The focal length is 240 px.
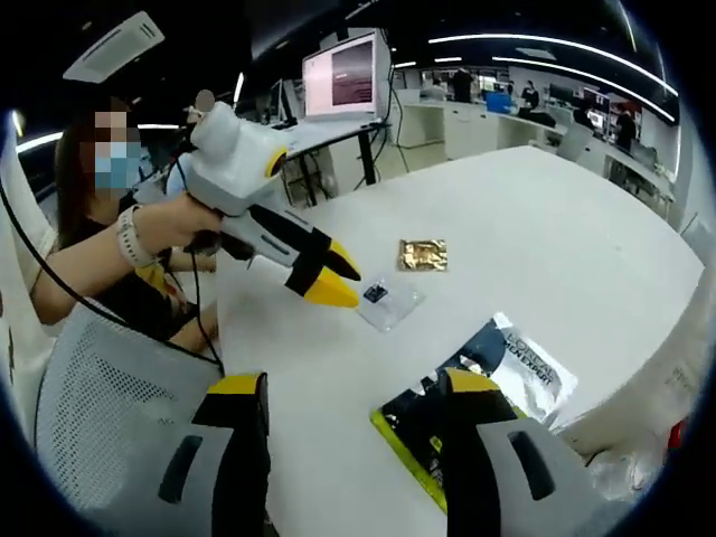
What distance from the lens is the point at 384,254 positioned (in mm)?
316

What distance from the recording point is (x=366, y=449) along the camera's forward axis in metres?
0.143

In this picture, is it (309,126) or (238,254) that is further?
(309,126)

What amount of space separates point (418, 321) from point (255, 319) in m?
0.188

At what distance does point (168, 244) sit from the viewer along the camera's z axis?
17.0 centimetres

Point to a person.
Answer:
(134,235)

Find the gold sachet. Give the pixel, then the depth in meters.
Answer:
(423, 254), 0.300 meters

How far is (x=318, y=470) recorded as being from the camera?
0.133 metres

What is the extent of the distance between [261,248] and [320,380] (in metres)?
0.126

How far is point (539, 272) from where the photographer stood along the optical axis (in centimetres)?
23.6

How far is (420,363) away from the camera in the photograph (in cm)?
19.3

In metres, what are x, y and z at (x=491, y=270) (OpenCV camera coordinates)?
(0.169, 0.001, 0.257)

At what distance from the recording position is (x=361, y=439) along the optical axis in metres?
0.150

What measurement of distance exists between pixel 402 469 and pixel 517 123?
9.403 ft

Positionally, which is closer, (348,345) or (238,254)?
(238,254)

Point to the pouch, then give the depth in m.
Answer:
(530, 373), 0.152 m

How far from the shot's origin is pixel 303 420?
0.554ft

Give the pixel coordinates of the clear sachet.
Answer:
(386,300)

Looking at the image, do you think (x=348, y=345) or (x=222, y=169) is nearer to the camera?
(x=222, y=169)

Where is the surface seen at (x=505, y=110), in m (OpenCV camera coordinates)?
(1.543, -1.632, 1.640)

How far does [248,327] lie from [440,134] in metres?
3.892
